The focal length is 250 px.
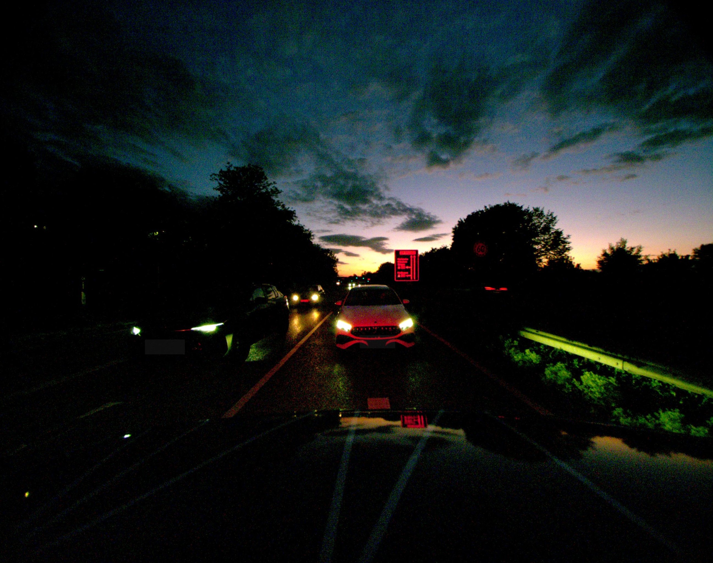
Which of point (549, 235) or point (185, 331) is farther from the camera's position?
point (549, 235)

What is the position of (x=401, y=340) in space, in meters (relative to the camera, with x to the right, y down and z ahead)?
(0.87, 1.12, 5.00)

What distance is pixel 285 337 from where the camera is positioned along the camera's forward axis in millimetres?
7841

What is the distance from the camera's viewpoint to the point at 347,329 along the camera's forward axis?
5103mm

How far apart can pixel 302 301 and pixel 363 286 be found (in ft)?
149

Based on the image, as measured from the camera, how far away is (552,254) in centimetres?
2716

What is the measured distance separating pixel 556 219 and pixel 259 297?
35521mm

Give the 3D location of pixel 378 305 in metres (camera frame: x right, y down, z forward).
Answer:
(0.59, 0.62, 7.37)

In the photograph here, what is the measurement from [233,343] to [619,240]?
4065cm

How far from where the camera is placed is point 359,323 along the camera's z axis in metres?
5.32

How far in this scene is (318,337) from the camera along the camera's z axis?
7776mm

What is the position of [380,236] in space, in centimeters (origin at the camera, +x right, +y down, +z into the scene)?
(236, -495, 2599)

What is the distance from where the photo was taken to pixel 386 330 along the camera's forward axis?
16.4ft

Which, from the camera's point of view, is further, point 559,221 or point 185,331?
point 559,221

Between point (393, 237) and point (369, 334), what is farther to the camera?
point (393, 237)

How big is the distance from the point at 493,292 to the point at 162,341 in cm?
2360

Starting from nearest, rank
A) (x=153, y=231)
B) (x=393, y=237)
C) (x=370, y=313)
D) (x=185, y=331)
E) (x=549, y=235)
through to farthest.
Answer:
(x=185, y=331) < (x=370, y=313) < (x=393, y=237) < (x=549, y=235) < (x=153, y=231)

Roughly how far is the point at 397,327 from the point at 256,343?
3252 mm

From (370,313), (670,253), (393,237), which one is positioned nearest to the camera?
(370,313)

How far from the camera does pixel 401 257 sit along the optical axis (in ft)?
85.9

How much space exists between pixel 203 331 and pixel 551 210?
3610 cm

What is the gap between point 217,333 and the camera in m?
4.46

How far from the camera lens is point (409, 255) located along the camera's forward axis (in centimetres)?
2619
